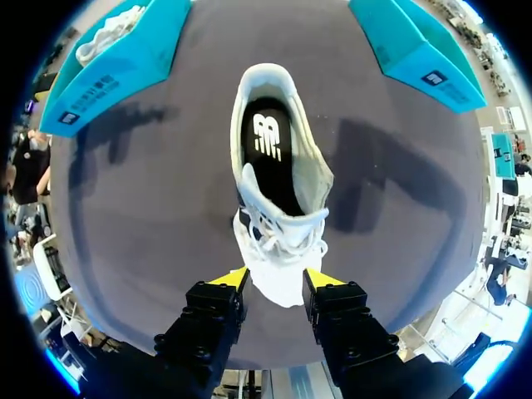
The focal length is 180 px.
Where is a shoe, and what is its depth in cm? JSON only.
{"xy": [283, 176], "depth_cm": 20.5}
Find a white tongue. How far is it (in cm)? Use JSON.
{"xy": [248, 189], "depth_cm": 13.4}
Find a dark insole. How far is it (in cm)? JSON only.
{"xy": [267, 137], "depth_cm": 19.6}
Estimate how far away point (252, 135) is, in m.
0.194
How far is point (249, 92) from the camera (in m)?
0.140
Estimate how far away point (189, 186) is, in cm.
23.0
